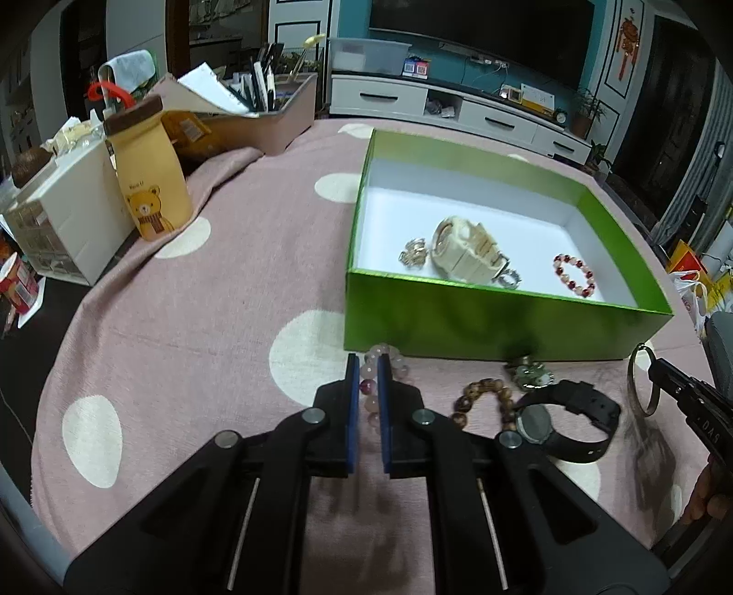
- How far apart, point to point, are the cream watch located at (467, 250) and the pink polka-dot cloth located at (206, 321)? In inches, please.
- Best guess: 7.7 in.
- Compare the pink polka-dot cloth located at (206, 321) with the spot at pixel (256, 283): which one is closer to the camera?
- It's the pink polka-dot cloth located at (206, 321).
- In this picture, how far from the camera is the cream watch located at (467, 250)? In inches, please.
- I'd say 7.7 in.
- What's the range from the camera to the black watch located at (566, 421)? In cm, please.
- Its depth is about 14.9 cm.
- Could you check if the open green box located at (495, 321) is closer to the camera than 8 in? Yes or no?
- Yes.
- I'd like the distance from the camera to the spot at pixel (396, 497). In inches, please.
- Maybe 4.7 in.
